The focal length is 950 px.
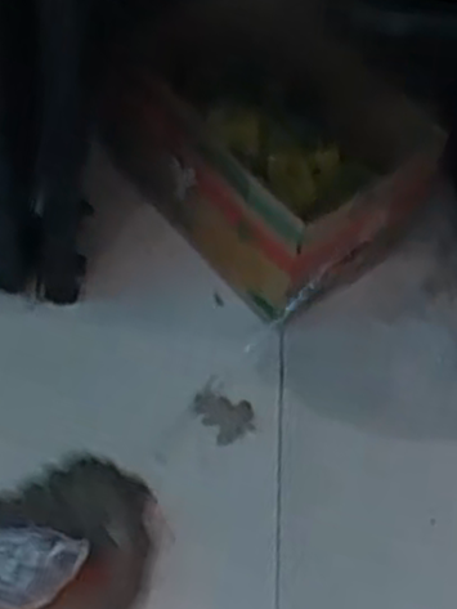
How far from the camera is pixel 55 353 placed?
157.5 centimetres

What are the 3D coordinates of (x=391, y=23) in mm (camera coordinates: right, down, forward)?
(268, -460, 1540)

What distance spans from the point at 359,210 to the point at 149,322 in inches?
15.31

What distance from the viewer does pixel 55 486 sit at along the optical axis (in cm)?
134.5

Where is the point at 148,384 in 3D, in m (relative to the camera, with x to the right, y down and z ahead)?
(-0.133, 0.130, 1.592)

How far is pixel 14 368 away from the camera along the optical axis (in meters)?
1.587

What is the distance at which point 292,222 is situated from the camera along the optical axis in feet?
4.176

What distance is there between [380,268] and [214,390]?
32.1cm

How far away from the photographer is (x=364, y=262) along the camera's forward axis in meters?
1.482

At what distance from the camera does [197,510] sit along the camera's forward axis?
135.0 centimetres

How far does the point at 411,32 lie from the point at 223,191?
0.442m

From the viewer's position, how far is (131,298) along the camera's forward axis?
60.89 inches

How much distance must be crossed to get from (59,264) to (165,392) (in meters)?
0.274

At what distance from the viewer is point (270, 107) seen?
1.524m

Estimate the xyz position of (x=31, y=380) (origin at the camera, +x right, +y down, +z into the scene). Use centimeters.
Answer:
(-33.1, 12.7, 159.7)

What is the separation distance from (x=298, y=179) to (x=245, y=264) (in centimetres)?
24.6

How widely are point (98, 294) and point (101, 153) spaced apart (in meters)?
0.231

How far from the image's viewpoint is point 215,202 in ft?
4.783
